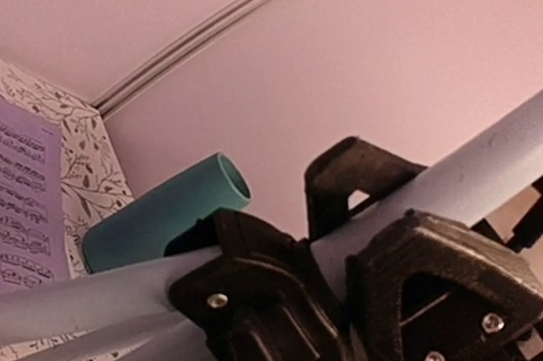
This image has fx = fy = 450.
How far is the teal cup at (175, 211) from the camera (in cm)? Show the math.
Physical size ≈ 22.4 cm
Edges: (85, 264), (239, 174)
Apparent size = √((239 - 85)² + (264 - 174)²) = 178 px
Depth = focal length × physical size / apparent size = 450 × 22.4 / 178 = 56.6 cm
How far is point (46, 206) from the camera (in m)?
0.511
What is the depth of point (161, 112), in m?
0.827
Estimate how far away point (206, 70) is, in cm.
81.4
